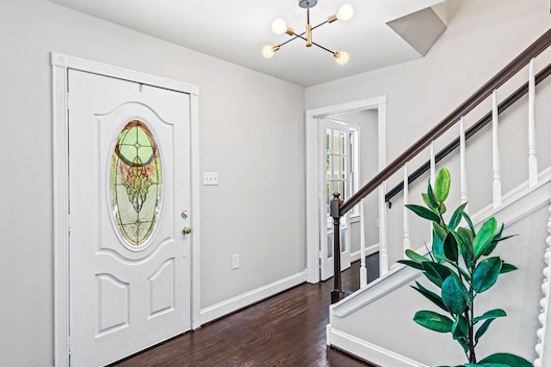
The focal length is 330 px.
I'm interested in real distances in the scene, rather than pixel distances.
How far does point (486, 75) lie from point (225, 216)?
101 inches

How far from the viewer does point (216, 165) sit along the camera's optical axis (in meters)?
3.06

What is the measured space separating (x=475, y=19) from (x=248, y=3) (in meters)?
2.04

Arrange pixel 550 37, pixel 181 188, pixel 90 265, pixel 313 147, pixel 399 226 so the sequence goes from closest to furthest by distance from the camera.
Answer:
1. pixel 550 37
2. pixel 90 265
3. pixel 181 188
4. pixel 399 226
5. pixel 313 147

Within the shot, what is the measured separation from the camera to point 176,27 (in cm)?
241

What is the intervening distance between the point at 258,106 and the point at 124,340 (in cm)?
242

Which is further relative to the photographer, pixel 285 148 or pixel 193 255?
pixel 285 148

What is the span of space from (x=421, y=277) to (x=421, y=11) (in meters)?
2.07

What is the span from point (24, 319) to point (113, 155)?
1134 millimetres

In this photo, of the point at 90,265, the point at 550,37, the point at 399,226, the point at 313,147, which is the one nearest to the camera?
the point at 550,37

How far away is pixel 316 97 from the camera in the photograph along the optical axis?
397 centimetres

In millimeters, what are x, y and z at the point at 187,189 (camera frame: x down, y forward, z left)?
(48, 2796, 756)

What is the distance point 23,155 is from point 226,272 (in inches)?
76.3

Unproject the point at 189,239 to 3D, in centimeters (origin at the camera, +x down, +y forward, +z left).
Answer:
(48, 282, 74)

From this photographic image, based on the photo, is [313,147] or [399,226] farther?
[313,147]

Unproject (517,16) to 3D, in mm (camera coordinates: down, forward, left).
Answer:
(-1328, 2713, -1905)

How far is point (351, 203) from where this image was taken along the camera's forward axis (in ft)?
8.63

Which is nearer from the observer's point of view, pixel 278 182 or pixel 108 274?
pixel 108 274

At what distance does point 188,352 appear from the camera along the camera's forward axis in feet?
8.15

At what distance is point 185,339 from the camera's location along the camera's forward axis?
8.83 feet

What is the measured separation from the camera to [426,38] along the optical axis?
299 centimetres

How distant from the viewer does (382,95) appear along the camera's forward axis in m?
3.43

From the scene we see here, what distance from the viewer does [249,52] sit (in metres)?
2.94
